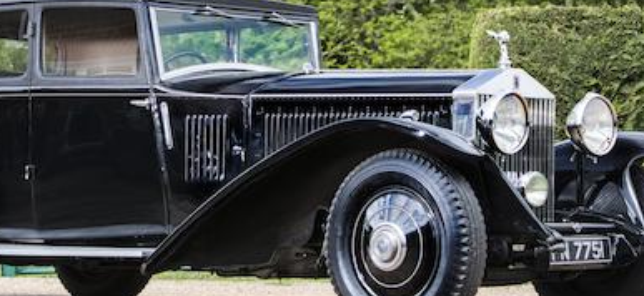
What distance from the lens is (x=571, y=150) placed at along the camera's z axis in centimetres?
849

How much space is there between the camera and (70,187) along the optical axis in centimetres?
870

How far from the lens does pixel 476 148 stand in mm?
7019

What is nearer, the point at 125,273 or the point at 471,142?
the point at 471,142

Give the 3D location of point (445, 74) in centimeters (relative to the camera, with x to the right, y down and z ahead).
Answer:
(60, -36, 782)

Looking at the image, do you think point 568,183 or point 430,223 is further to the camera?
point 568,183

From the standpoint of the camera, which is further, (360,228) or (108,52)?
(108,52)

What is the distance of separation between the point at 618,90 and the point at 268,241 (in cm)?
520

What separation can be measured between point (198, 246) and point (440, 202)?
5.16ft

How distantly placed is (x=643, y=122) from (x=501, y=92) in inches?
200

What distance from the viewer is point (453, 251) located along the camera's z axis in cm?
690

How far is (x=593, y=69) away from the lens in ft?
40.8

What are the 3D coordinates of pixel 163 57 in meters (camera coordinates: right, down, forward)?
(-0.83, -0.48, 8.45)

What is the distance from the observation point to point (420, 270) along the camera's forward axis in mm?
7072

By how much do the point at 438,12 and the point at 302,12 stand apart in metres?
12.2

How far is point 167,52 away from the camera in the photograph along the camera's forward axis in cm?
849

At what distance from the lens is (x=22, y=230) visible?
8938mm

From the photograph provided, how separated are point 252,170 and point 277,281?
536cm

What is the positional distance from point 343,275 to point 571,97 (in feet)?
18.2

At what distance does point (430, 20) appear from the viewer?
20538mm

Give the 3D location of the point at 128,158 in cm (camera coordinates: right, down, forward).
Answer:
(-102, 6, 848)
